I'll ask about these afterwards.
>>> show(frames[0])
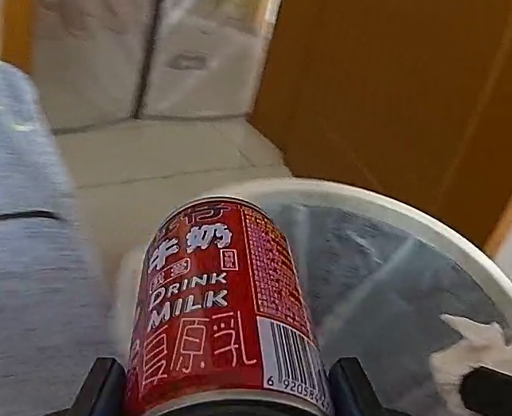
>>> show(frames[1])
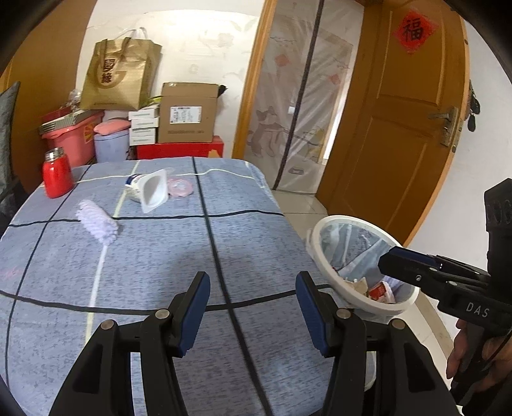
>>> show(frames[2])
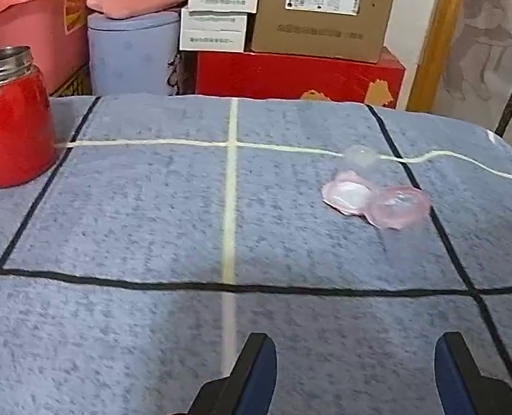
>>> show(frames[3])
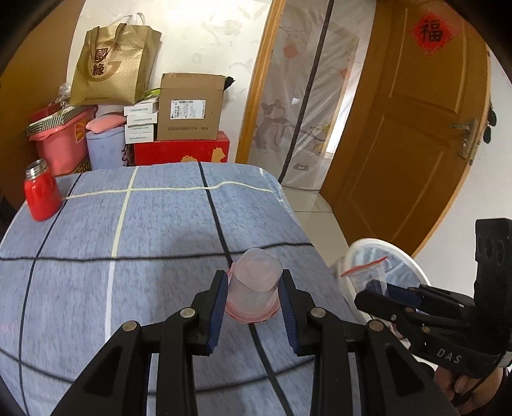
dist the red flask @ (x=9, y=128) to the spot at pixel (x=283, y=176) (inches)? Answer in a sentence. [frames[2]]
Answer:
The vector from the red flask @ (x=9, y=128) to the spot at pixel (x=283, y=176) has a length of 9.1 inches.
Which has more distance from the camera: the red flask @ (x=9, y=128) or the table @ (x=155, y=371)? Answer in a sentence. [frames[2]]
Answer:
Out of the table @ (x=155, y=371) and the red flask @ (x=9, y=128), the one further from the camera is the red flask.
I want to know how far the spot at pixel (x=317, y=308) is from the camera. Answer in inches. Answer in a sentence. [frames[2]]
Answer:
As far as I can tell, the spot at pixel (x=317, y=308) is 9.4 inches from the camera.
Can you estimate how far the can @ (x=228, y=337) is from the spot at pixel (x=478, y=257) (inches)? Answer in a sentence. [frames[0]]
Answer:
The can @ (x=228, y=337) lies at a distance from the spot at pixel (x=478, y=257) of about 10.7 inches.
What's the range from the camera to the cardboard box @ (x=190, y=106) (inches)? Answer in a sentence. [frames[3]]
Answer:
The distance between the lens and the cardboard box @ (x=190, y=106) is 23.8 inches.
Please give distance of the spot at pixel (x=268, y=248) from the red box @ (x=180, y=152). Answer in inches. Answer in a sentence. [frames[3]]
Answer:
The estimated distance from the red box @ (x=180, y=152) to the spot at pixel (x=268, y=248) is 24.2 inches.
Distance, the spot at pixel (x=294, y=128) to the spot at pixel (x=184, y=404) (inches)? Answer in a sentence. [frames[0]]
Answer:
The distance from the spot at pixel (x=294, y=128) to the spot at pixel (x=184, y=404) is 53.2 inches.
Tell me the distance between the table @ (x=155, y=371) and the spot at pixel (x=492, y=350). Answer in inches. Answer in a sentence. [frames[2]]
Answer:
The straight-line distance between the table @ (x=155, y=371) and the spot at pixel (x=492, y=350) is 7.4 inches.
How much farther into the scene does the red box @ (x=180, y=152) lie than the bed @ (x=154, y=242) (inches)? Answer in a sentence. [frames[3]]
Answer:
The red box @ (x=180, y=152) sits deeper in the scene than the bed @ (x=154, y=242), by 18.0 inches.
